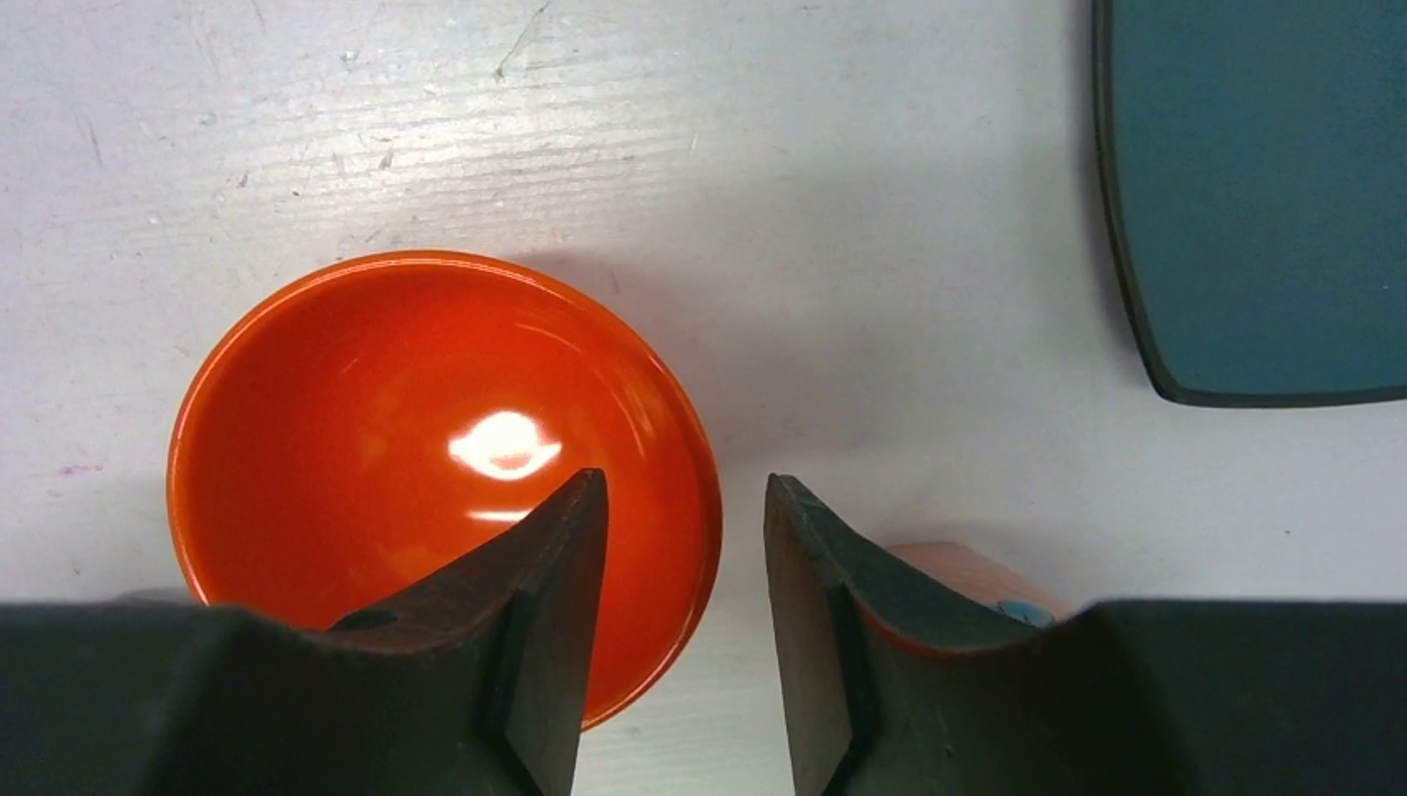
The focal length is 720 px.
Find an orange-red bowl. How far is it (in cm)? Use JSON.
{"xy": [427, 380], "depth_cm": 17.2}
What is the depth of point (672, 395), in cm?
14.0
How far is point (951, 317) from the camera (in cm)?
19.6
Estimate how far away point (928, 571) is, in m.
0.188
